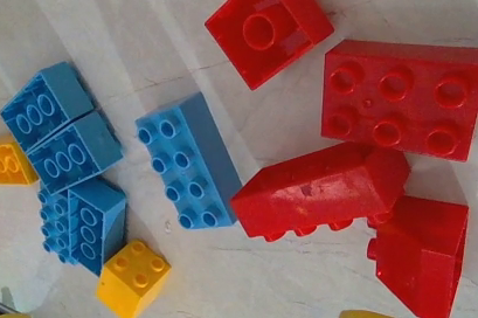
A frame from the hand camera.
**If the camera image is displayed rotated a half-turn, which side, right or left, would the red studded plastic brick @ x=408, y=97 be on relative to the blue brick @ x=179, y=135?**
left

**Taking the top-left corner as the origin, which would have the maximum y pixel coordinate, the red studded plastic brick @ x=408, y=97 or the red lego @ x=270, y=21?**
the red studded plastic brick

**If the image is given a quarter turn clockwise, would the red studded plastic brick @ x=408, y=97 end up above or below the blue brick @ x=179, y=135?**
below

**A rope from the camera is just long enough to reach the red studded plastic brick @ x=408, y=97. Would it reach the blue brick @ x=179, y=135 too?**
no

